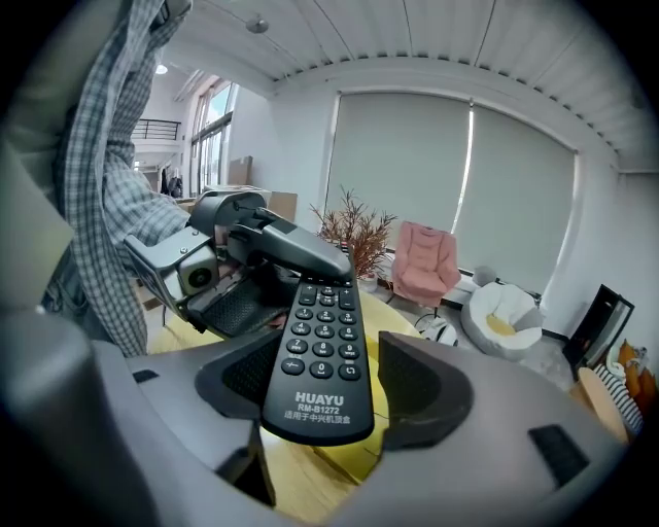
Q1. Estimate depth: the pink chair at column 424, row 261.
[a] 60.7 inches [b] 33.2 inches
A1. a

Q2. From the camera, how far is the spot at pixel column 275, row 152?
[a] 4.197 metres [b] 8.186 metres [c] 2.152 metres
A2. c

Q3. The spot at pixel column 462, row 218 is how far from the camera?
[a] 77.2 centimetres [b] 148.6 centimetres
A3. b

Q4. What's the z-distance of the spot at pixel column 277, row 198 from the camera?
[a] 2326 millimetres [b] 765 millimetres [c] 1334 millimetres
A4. a

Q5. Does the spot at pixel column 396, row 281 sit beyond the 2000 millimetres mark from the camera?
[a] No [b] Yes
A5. a

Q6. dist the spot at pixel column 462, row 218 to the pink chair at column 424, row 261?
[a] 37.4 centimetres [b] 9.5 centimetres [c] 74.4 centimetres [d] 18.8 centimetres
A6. c

